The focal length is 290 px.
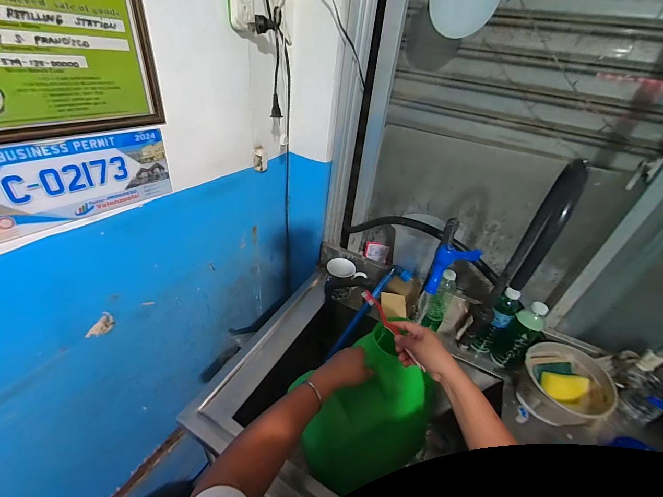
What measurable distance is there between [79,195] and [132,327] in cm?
32.7

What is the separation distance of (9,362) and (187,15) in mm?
665

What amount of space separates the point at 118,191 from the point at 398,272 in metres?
0.704

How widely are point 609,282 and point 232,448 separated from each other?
922 millimetres

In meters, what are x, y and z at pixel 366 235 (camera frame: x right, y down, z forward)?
(0.126, -0.048, 1.059)

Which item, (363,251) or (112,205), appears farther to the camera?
(363,251)

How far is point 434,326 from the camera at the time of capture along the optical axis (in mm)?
844

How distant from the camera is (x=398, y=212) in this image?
953mm

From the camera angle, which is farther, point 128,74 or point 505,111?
point 505,111

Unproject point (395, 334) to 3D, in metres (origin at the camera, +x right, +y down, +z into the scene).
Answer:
(0.126, 0.168, 0.567)

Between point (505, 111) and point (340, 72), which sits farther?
point (505, 111)

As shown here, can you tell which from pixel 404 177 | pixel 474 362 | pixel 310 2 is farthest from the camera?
pixel 404 177

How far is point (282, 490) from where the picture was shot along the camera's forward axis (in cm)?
53.4

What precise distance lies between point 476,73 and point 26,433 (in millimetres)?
1359

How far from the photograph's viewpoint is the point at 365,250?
1.055 meters

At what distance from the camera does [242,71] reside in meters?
0.644

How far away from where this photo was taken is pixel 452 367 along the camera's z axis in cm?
48.2

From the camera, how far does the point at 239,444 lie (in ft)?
1.263

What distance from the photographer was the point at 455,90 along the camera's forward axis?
3.005ft

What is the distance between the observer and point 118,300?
612 millimetres

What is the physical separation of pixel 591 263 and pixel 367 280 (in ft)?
1.887

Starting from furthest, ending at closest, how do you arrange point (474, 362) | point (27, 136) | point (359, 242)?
point (359, 242)
point (474, 362)
point (27, 136)

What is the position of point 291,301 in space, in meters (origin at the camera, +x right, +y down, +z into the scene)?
(-0.126, 0.166, 0.910)
